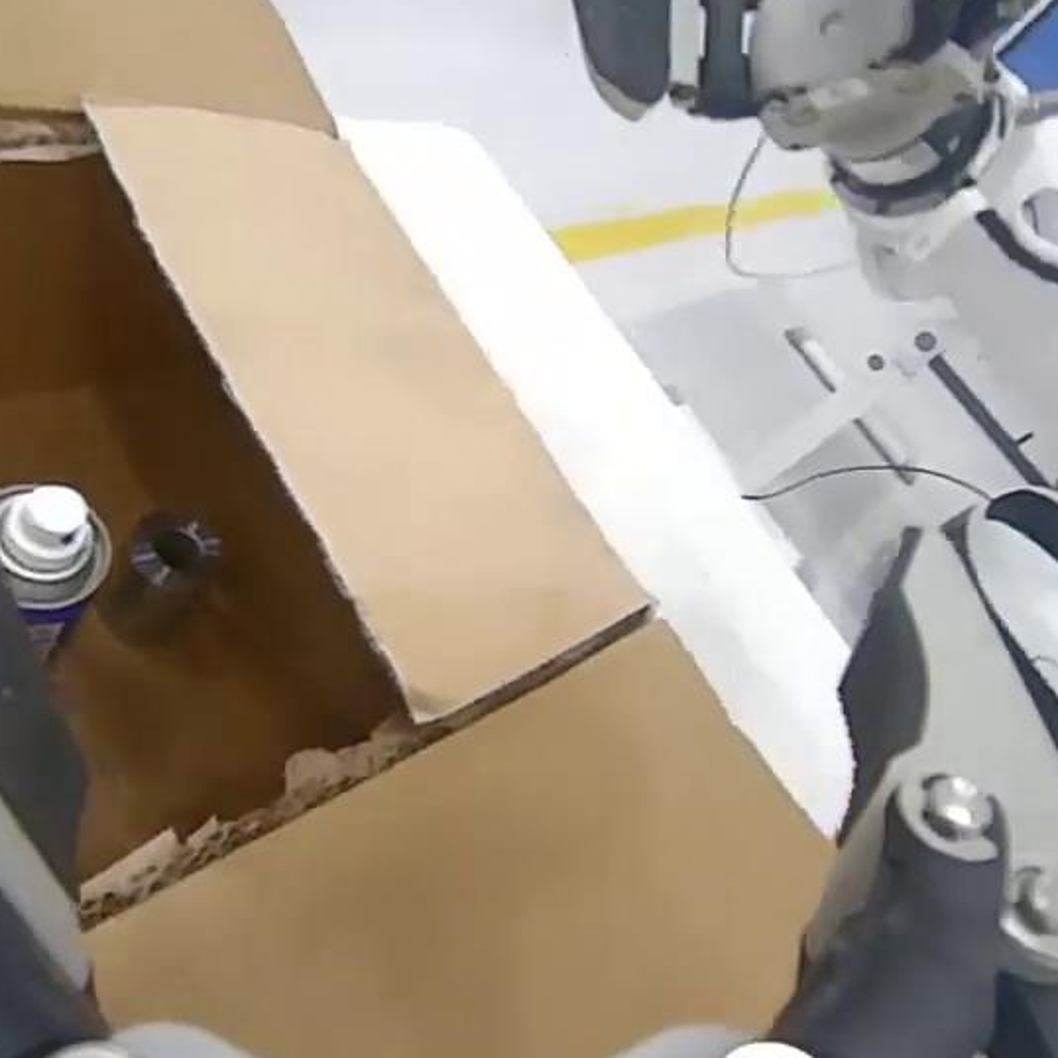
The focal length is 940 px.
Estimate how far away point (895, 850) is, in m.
0.080
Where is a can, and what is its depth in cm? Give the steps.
Position in the image: (48, 539)
Edges: (20, 484), (82, 612)
Apparent size = sqrt((82 - 20)^2 + (612 - 484)^2) = 142 px
Actual size ≈ 4.3 cm
Distance = focal length * actual size / apparent size = 940 * 4.3 / 142 = 28.5 cm
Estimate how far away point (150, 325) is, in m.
0.426
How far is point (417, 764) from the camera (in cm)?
24.6
